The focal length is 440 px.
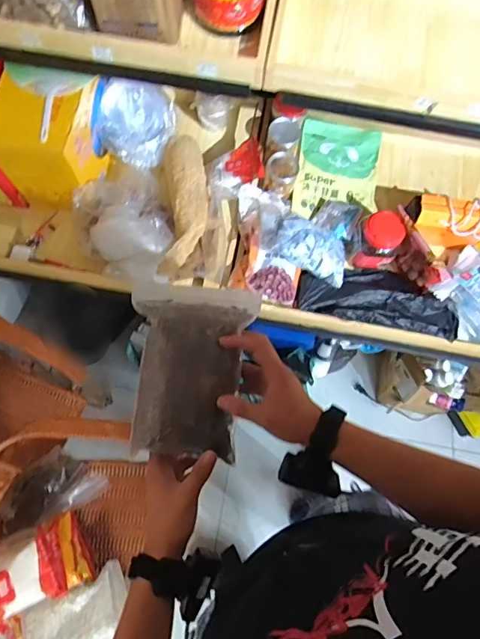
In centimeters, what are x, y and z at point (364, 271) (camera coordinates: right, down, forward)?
(33.6, -13.1, 119.1)

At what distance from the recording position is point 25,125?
0.921 metres

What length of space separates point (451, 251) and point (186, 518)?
3.416ft

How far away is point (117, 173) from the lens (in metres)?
1.223

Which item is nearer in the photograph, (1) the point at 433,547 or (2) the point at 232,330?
(1) the point at 433,547

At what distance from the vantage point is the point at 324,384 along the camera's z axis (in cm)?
182.0

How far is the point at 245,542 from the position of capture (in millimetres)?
1540

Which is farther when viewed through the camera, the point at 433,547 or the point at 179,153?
the point at 179,153

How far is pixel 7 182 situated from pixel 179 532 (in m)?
0.959

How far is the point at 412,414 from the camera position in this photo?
171.4 cm

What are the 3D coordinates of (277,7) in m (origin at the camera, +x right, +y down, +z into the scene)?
(0.075, -0.619, 0.848)

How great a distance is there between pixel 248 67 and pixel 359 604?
2.890 feet

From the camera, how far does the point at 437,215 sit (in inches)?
43.80

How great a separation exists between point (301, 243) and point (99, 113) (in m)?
0.602

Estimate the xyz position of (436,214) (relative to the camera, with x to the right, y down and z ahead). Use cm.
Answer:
(49.8, -26.7, 111.2)

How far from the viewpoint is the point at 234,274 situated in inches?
42.32

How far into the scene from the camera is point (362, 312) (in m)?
1.105

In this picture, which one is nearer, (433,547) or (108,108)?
(433,547)

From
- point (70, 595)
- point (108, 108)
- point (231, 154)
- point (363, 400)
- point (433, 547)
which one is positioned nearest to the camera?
point (433, 547)

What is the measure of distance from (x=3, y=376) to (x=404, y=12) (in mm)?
1350

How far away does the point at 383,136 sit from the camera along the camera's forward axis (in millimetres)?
1323

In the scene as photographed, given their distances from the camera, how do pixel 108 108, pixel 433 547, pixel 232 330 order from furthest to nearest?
1. pixel 108 108
2. pixel 232 330
3. pixel 433 547

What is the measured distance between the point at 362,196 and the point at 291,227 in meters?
0.293
